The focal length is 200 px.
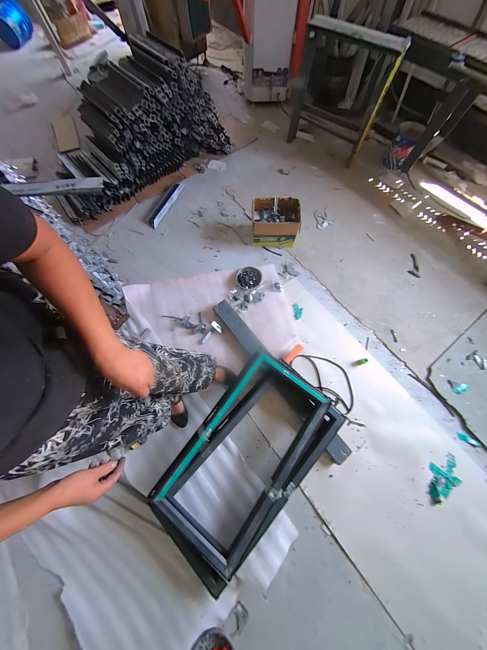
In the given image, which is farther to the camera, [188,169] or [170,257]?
[188,169]

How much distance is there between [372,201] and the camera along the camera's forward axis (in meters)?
1.820

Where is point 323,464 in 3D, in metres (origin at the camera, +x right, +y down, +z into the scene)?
(0.449, 0.784, 1.146)

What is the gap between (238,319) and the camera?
133.3 centimetres

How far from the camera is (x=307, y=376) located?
1289 millimetres

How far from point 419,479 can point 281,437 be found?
30.02 inches

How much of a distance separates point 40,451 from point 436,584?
1731 millimetres

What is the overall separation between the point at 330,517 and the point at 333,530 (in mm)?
53

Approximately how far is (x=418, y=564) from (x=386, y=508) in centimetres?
23.3

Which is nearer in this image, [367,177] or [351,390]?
[351,390]

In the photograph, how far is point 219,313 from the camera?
4.417 feet

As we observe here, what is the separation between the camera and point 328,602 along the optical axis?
971mm

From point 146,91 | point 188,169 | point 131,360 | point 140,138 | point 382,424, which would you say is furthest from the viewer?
point 188,169

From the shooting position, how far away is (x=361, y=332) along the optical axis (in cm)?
138.2

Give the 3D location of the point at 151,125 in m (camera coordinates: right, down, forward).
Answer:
(-0.680, -1.470, 1.509)

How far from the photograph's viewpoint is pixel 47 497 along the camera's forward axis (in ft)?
1.167

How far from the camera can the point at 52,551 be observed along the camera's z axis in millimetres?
996

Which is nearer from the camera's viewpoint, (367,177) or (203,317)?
(203,317)

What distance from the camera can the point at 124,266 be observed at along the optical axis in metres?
1.552

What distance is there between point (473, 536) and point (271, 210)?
84.95 inches

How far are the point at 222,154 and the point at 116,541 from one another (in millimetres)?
2921

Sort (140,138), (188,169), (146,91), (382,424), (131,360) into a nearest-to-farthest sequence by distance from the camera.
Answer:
(131,360) → (382,424) → (146,91) → (140,138) → (188,169)

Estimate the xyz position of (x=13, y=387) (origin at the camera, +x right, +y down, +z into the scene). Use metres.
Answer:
(-0.236, 0.064, 0.210)
